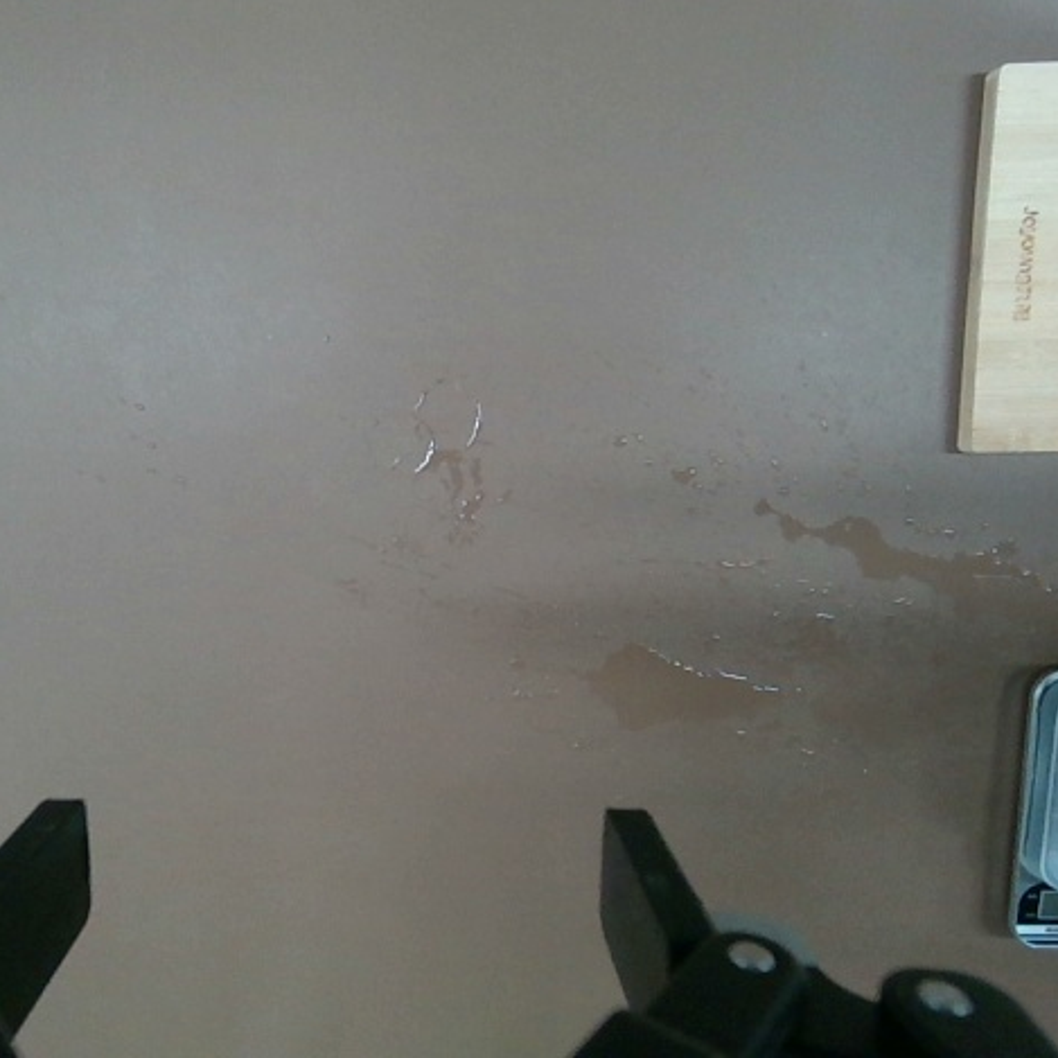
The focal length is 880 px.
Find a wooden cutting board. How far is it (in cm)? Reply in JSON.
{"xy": [1038, 364], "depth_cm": 56.2}
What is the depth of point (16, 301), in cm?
57.5
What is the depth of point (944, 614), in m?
0.597
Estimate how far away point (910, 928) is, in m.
0.632
